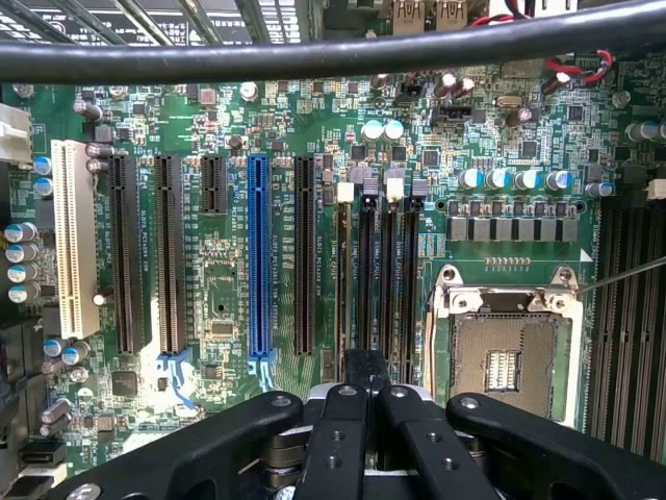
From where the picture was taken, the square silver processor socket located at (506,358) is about 19.8 centimetres away.
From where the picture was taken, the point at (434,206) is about 19.2 centimetres away.
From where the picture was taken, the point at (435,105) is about 18.7 centimetres away.
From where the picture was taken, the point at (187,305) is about 19.5 centimetres away.
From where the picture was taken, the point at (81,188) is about 17.8 centimetres away.
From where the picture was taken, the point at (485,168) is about 19.0 centimetres away.
